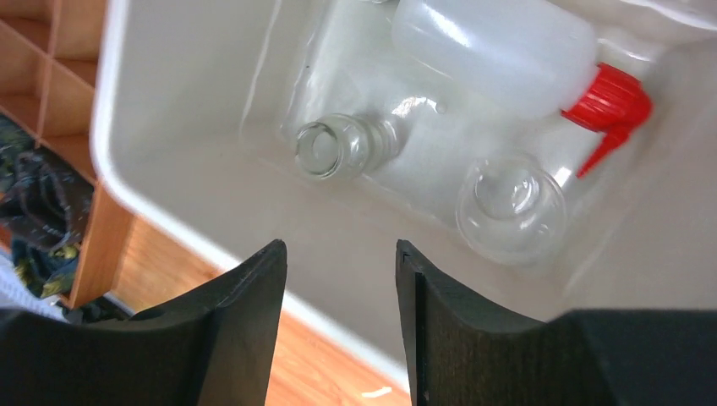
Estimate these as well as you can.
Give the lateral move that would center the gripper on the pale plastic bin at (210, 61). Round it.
For the pale plastic bin at (210, 61): 8 cm to the left.

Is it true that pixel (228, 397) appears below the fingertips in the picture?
Yes.

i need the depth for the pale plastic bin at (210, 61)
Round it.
That's 22 cm.

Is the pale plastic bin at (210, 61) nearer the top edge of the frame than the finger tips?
Yes.

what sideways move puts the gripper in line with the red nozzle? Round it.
Just about 15 cm to the right.

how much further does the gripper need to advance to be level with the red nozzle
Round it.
9 cm or so.

